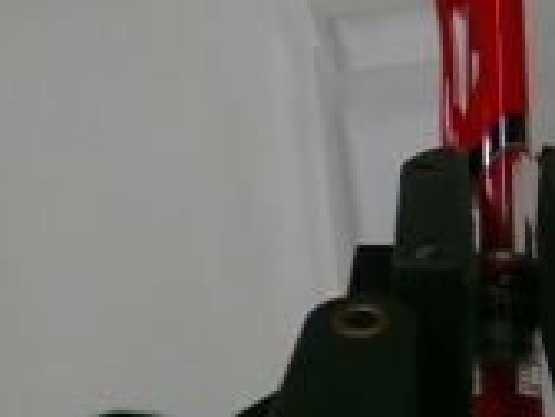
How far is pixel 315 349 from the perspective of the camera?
0.07m

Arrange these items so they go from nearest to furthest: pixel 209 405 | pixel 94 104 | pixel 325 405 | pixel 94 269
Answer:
pixel 325 405
pixel 209 405
pixel 94 269
pixel 94 104

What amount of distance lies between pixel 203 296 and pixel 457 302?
157 mm

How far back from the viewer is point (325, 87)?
0.24 m

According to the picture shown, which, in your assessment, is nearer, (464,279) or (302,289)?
(464,279)

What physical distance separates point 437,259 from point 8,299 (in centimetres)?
18.8

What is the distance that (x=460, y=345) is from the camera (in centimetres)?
7.2

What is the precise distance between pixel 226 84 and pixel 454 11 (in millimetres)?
152

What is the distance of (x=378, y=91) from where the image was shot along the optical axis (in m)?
0.24

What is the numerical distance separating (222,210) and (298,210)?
2.4 cm

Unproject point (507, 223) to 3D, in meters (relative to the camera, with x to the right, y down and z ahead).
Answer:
(0.030, 0.002, 0.090)

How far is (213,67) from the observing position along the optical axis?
0.850ft

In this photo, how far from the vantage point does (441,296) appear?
7.1cm

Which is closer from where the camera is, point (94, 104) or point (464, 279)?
point (464, 279)

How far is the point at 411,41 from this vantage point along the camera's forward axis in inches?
9.76

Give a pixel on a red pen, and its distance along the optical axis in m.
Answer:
(483, 18), 0.100 m

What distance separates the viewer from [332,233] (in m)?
0.22

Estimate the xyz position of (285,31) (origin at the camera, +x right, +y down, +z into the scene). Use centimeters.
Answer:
(0.4, -6.4, 26.0)
